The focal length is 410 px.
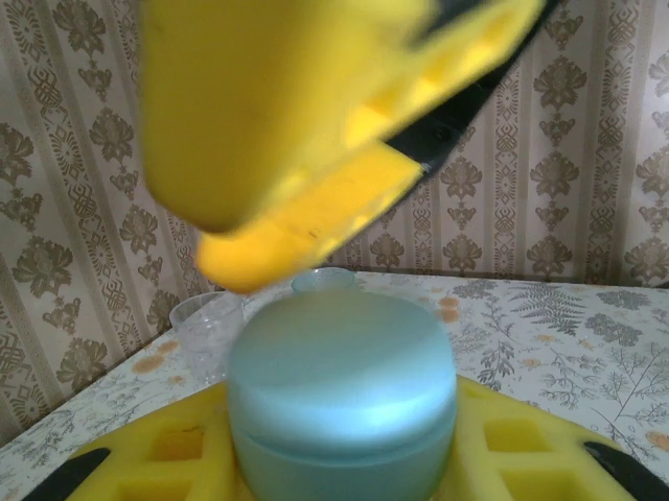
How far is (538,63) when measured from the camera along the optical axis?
58.8 cm

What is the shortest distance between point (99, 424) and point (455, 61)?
1.705ft

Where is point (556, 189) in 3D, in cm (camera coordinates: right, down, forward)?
(34.3, -9.7, 63.4)

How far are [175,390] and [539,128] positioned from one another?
62.7cm

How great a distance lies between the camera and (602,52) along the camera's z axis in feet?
1.822

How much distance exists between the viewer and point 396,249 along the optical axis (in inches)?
30.75

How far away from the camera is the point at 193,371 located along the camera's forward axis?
1.599 ft

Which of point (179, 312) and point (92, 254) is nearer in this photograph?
point (179, 312)

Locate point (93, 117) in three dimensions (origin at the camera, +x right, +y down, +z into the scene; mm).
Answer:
(-319, -175, 526)

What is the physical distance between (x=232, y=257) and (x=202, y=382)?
44.9 cm

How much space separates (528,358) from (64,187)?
0.591 metres

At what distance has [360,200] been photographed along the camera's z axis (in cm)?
10.5

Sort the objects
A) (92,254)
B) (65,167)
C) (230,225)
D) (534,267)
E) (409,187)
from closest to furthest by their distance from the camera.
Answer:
1. (230,225)
2. (409,187)
3. (65,167)
4. (92,254)
5. (534,267)

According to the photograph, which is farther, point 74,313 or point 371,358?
point 74,313

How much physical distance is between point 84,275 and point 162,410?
53.6 cm

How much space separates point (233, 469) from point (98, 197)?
1.880 feet

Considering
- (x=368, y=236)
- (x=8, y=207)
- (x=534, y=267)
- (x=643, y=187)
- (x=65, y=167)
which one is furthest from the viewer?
(x=368, y=236)

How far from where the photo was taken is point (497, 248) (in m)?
0.704

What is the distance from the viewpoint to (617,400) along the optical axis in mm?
389

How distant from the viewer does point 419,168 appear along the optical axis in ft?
0.376

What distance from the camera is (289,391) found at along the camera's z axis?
58 mm

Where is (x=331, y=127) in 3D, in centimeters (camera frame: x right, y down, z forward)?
(-0.1, -1.5, 4.8)

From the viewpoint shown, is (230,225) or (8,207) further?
(8,207)
